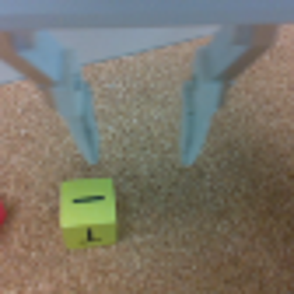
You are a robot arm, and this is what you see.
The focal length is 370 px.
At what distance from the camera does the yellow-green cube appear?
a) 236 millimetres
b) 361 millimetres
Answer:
a) 236 millimetres
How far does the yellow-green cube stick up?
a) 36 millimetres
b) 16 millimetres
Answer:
a) 36 millimetres
